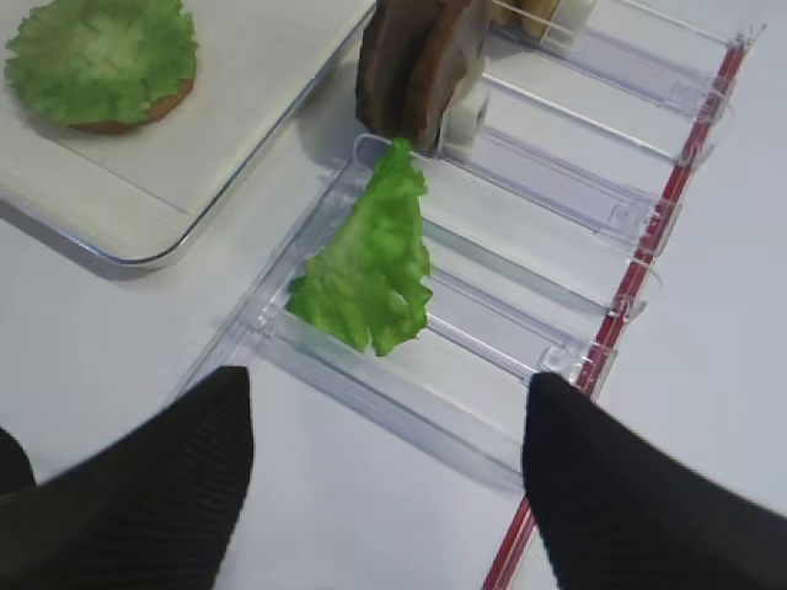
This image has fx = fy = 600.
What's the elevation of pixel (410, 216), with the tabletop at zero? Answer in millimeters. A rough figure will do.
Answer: 92 mm
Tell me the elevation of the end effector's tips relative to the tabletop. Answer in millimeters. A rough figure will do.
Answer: 188 mm
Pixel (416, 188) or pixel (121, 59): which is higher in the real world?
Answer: pixel (416, 188)
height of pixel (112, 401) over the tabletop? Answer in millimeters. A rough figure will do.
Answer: 0 mm
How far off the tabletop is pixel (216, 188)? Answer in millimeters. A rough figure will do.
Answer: 0 mm
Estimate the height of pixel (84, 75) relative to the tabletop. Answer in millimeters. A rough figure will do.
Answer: 21 mm
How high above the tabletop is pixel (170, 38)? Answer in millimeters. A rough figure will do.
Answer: 21 mm
